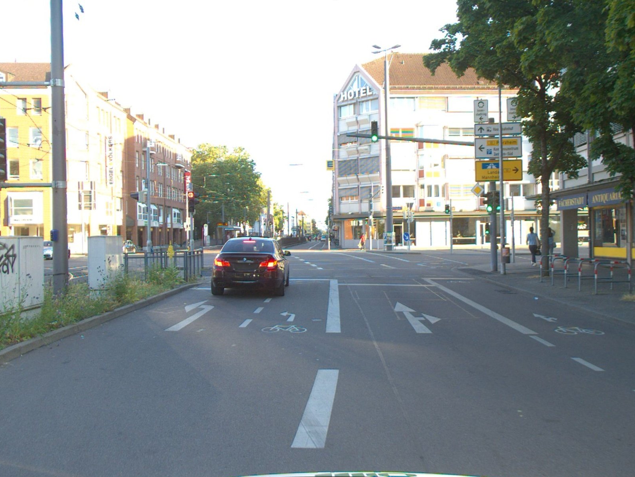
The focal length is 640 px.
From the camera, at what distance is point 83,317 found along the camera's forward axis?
11.8 m

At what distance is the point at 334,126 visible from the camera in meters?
74.1

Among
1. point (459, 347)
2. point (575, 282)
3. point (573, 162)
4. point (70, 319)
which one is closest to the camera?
point (459, 347)

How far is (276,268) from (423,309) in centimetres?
389

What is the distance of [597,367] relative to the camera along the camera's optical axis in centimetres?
792

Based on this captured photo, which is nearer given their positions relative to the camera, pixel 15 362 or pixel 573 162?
pixel 15 362

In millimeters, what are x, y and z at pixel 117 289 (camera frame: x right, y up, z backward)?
(-4323, -1040, -13978)

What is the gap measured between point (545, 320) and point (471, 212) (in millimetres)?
58238

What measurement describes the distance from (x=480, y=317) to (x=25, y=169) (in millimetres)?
65824

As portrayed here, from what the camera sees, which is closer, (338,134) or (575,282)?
(575,282)

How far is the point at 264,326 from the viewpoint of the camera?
11.3 m

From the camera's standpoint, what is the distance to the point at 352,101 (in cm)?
7220

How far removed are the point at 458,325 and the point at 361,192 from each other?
6030cm

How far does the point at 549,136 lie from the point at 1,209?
62.1 meters

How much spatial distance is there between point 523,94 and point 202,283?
12313mm

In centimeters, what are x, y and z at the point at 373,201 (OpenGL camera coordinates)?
(620, 390, -7049)

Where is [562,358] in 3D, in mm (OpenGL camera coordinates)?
(3263, -1526, -8469)

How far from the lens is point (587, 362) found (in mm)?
8343

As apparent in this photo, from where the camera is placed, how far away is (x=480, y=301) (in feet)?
52.0

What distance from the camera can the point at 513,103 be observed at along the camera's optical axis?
26487 millimetres

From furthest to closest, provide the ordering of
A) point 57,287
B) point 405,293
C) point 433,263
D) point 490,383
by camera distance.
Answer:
point 433,263 → point 405,293 → point 57,287 → point 490,383

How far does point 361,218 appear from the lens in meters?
71.3

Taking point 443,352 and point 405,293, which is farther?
point 405,293
